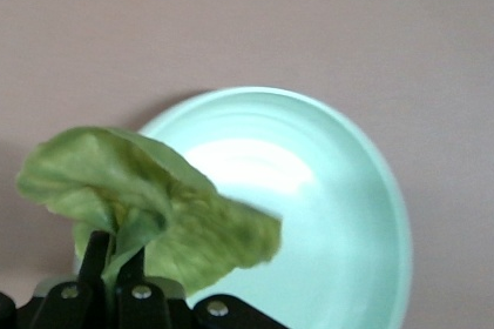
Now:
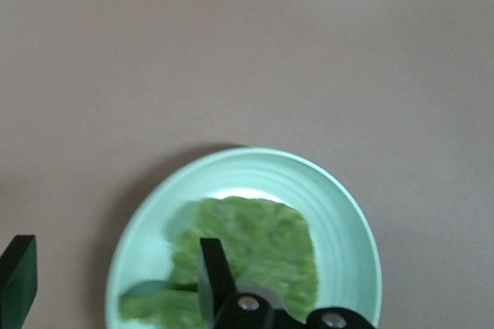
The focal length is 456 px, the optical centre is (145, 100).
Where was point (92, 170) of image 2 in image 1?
hidden
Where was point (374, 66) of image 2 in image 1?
out of view
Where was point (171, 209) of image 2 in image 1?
hidden
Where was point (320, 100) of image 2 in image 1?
[307, 27]
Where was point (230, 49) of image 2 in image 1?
out of view
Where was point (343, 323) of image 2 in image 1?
on the gripper
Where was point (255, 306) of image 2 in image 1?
on the gripper
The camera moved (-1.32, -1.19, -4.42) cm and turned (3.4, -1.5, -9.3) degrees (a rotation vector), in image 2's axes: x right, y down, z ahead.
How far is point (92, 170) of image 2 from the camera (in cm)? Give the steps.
Match in image 1: hidden, so can't triangulate
Depth by eye: about 30.0 cm
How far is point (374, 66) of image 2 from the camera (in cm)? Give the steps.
Match in image 1: out of view, so can't triangulate
Depth by eye: about 35.4 cm
